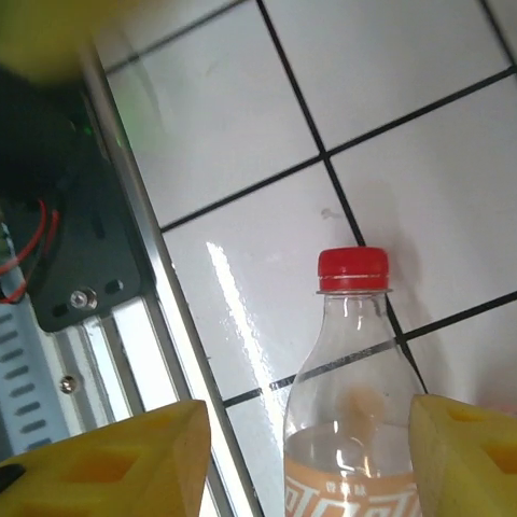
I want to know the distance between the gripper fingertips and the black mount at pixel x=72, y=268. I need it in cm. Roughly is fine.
19 cm.
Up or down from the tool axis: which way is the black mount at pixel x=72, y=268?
Down.
